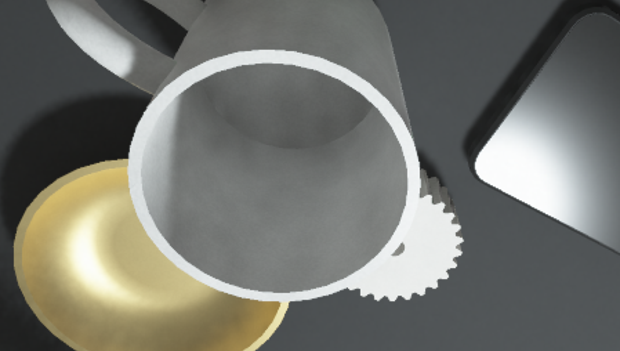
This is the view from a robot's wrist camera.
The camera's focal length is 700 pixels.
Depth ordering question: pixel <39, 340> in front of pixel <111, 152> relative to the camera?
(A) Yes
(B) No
B
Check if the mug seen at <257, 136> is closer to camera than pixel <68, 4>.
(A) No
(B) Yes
A
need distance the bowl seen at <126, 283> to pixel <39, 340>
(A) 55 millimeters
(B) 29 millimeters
A
